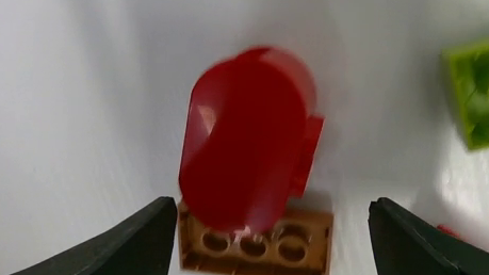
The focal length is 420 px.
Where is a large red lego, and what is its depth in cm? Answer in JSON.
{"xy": [254, 129], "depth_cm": 12.8}
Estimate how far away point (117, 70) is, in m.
0.169
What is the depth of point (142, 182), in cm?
18.4
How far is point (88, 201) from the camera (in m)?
0.192
